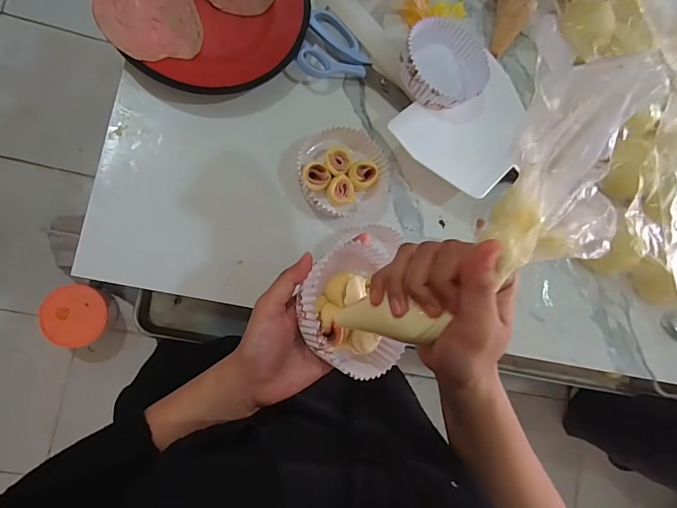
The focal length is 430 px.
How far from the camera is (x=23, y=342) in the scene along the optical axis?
3.724 ft

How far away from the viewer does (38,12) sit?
1186mm

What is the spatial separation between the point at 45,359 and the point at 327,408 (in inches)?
43.81

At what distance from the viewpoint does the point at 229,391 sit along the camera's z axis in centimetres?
30.2

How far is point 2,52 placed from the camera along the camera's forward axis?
1.122 meters

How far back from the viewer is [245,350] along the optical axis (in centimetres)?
30.1

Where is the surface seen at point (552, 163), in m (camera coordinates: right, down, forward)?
(0.101, -0.043, 0.210)

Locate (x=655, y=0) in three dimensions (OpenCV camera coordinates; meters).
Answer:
(0.378, -0.304, 0.537)

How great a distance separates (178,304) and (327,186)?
31.6 centimetres

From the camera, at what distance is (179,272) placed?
1.439 ft

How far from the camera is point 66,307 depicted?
3.275 feet

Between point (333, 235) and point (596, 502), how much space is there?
163.7cm

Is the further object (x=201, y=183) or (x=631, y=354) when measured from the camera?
(x=631, y=354)

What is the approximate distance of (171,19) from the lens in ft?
1.455

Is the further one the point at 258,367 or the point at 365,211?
the point at 365,211

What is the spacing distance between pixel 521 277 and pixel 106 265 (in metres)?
0.477

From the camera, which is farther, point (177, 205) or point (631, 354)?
point (631, 354)

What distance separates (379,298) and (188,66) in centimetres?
33.6

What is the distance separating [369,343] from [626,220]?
375 millimetres

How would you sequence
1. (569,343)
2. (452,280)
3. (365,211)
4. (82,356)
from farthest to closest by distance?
(82,356) > (569,343) > (365,211) > (452,280)

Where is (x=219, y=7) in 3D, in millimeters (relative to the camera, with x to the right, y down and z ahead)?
(-132, -271, 462)

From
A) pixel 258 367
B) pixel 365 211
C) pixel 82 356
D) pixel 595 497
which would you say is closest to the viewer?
pixel 258 367

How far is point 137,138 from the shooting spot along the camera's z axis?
1.422 ft
